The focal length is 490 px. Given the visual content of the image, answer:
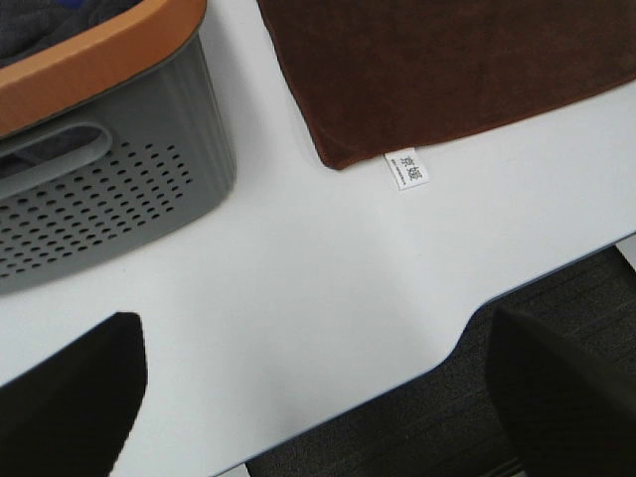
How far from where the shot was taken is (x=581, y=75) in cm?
43.3

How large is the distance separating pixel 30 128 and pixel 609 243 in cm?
38.3

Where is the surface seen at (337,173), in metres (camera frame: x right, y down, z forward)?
(0.017, -0.035, 0.398)

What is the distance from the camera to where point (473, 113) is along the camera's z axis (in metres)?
0.417

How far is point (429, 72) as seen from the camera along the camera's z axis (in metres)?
0.438

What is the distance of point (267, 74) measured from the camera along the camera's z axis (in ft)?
1.456

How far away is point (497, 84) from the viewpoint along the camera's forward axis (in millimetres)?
430

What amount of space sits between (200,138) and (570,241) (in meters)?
0.277

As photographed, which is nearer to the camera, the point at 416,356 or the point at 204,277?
the point at 416,356

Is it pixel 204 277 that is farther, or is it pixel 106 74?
pixel 204 277

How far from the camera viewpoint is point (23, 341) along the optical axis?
346mm

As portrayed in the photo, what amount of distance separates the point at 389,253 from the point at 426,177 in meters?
0.073

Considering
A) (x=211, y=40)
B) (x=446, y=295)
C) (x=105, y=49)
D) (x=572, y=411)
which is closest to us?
(x=572, y=411)

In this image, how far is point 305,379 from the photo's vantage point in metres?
0.329

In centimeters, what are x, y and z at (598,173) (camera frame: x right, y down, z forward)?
(22.3, -3.4, 39.1)

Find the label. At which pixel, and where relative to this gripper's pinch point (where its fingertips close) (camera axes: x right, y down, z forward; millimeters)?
(406, 168), offset (73, -71, 275)

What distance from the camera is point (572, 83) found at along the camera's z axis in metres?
0.429

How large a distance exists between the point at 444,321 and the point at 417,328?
20mm
